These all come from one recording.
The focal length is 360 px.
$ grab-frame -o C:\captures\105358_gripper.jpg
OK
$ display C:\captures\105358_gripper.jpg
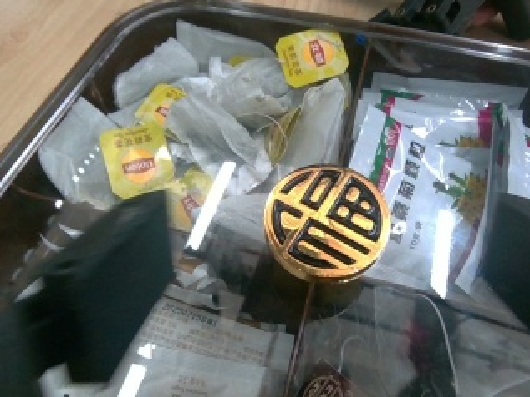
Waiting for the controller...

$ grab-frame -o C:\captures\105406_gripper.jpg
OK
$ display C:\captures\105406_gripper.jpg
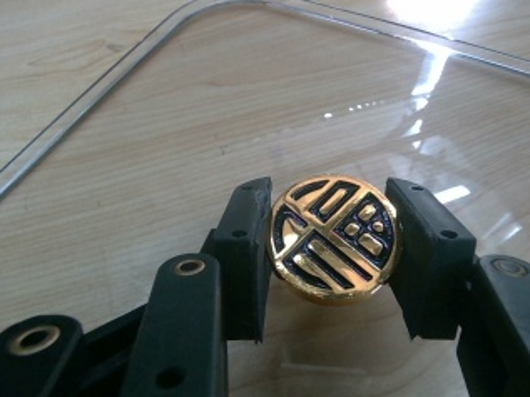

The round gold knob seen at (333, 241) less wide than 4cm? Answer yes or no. yes
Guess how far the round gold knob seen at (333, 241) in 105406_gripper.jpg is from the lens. 7.5cm
